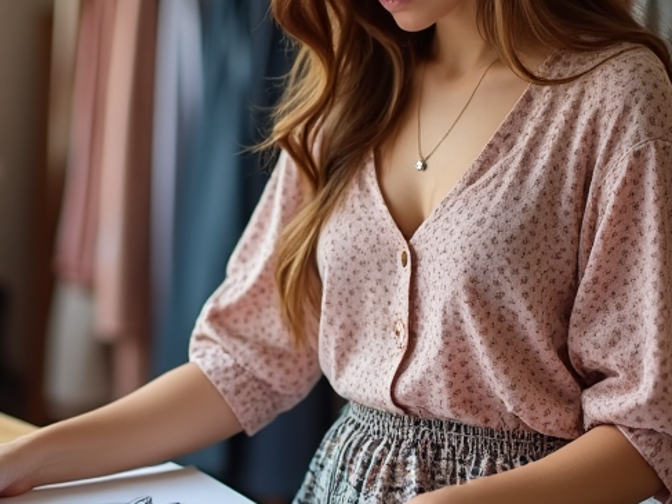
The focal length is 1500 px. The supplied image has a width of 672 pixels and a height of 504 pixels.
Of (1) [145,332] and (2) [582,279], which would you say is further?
(1) [145,332]

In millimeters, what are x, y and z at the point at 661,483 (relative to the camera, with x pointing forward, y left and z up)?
(1213, -258, -185)

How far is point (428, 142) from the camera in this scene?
1422 millimetres

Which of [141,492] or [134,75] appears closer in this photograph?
[141,492]

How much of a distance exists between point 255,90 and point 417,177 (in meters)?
1.48

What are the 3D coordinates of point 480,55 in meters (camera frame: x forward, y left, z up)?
(1.42, -0.13, 0.18)

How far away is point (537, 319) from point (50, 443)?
43 cm

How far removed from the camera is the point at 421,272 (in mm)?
1339

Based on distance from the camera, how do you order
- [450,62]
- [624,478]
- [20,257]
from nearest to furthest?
1. [624,478]
2. [450,62]
3. [20,257]

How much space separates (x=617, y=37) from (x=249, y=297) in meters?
0.43

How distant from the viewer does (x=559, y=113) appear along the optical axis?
1.29 m

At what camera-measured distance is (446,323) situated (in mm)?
1304

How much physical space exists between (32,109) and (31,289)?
419 mm

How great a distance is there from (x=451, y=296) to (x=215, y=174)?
167 centimetres

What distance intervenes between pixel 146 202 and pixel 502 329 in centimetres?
193

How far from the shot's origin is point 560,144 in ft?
4.22

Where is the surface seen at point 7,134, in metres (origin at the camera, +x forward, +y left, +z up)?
(3.38, 0.75, 0.27)

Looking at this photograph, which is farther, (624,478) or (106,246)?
(106,246)

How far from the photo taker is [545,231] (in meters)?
1.28

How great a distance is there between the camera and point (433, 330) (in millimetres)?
1315

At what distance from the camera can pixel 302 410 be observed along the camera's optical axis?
2.87 metres

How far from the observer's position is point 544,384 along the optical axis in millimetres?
1297

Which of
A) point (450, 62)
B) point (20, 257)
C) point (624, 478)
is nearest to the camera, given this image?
point (624, 478)
